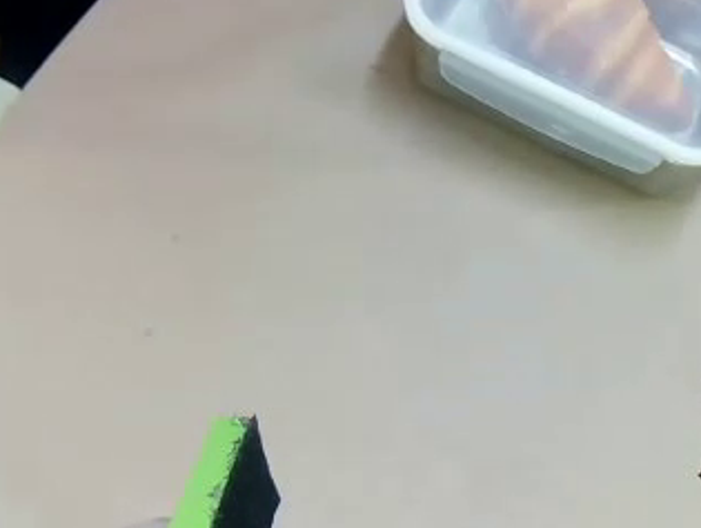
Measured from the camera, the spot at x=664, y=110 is 16.5 inches away.
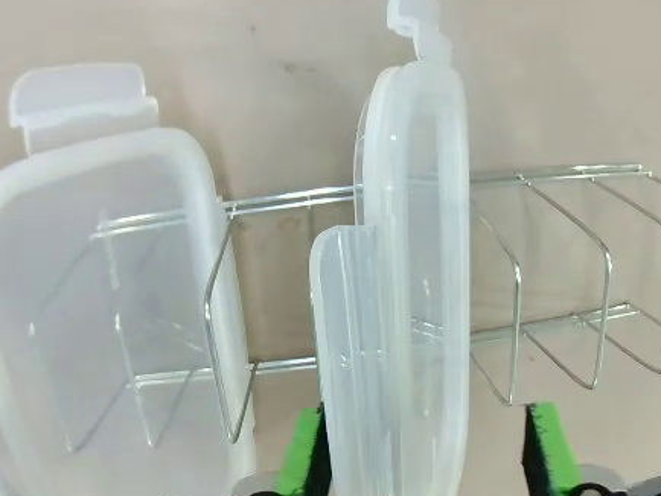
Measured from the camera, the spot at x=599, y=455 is 11.6 inches away.
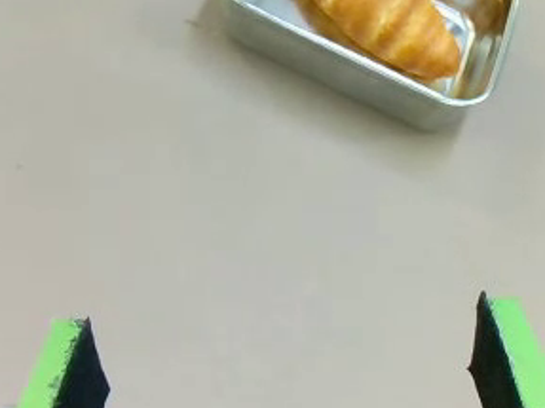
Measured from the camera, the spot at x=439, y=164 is 17.0 inches away.
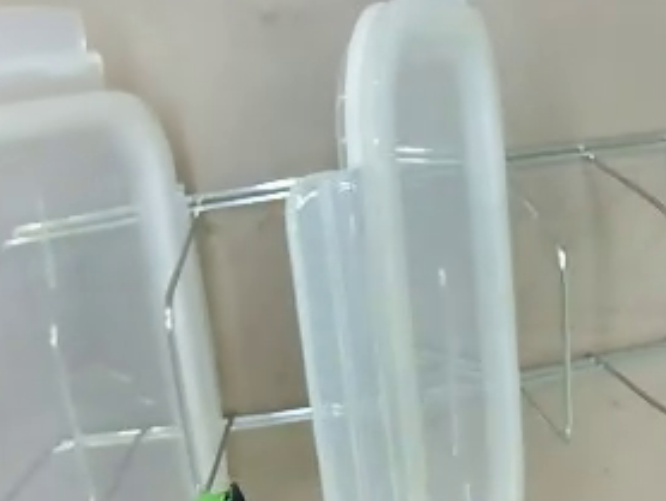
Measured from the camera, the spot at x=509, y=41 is 11.5 inches away.
